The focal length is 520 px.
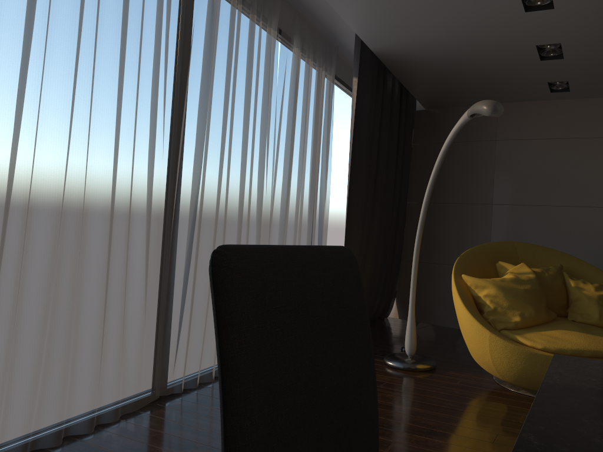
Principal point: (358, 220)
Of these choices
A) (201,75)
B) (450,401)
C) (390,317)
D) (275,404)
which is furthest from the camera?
(390,317)

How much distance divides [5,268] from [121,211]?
0.60m

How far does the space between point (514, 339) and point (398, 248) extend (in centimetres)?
268

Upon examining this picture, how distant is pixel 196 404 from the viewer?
2.84 meters

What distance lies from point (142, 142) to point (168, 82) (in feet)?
1.28

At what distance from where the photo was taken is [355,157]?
451cm

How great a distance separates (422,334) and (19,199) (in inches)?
158

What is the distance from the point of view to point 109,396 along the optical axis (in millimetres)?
2471

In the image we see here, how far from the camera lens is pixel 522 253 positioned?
419 centimetres

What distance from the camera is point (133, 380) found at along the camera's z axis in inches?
103

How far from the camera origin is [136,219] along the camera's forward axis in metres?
2.59

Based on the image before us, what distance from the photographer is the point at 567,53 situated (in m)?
4.07

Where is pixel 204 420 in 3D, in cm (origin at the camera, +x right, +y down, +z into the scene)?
(-78, 100, 260)

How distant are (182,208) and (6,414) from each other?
128 centimetres

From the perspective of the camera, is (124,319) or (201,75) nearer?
(124,319)

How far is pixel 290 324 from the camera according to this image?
0.67 metres

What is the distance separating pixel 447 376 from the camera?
12.2 ft

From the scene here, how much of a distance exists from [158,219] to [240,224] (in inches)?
29.0

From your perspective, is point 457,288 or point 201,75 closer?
point 201,75

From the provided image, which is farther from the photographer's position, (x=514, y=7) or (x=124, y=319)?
(x=514, y=7)

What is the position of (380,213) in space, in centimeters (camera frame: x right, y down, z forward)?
(21, -7, 511)

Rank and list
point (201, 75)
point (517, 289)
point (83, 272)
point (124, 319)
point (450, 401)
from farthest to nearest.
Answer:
point (517, 289), point (450, 401), point (201, 75), point (124, 319), point (83, 272)

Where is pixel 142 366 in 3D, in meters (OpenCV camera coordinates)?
(-1.10, 0.75, 2.64)
